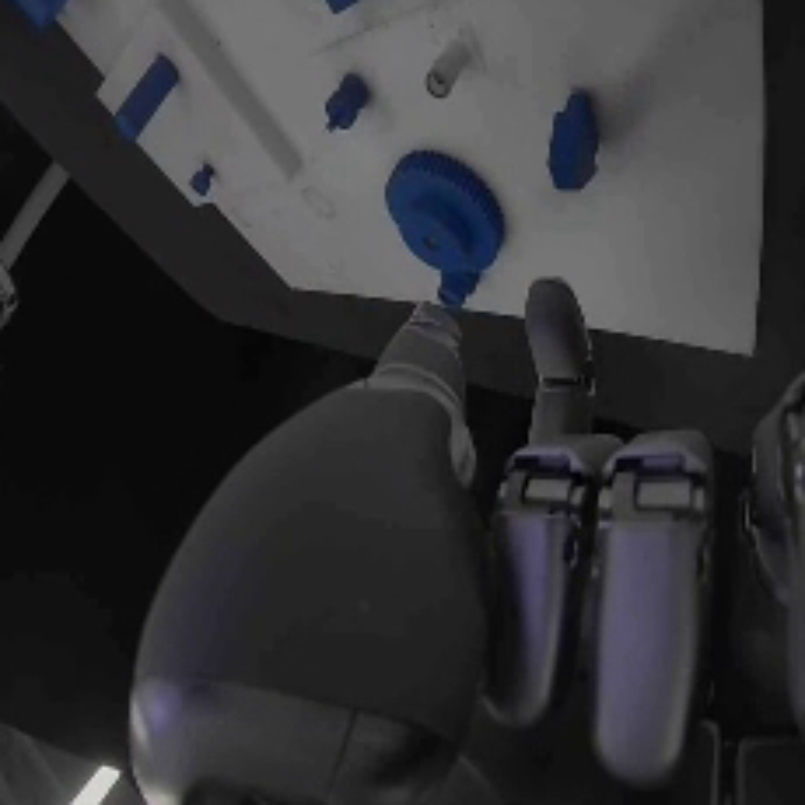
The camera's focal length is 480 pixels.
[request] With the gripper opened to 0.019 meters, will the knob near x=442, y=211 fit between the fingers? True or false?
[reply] false
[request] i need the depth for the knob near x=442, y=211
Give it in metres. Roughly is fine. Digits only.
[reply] 0.21
